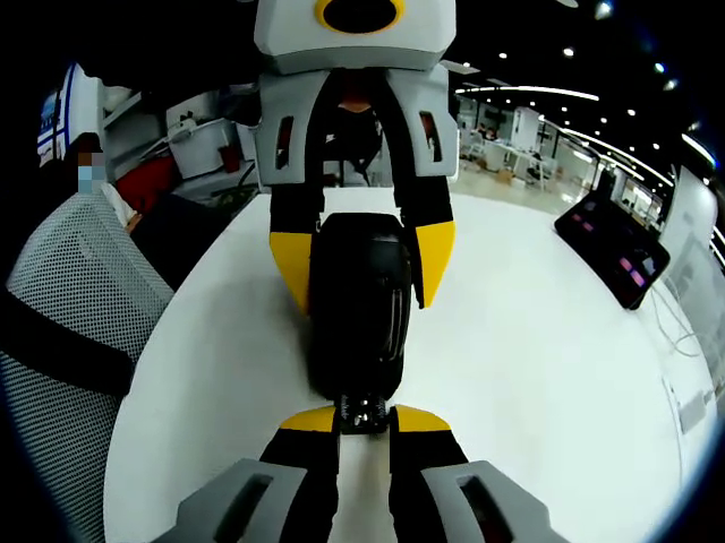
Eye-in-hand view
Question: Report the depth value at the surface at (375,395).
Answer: Roughly 117 mm

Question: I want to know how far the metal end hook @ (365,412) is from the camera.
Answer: Roughly 113 mm

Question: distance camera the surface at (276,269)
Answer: Roughly 235 mm

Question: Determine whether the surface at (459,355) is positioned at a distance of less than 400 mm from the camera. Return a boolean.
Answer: True

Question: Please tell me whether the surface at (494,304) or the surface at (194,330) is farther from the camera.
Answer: The surface at (494,304)

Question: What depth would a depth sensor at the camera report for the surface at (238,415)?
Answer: Roughly 121 mm

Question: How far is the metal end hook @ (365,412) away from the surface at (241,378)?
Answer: Roughly 90 mm

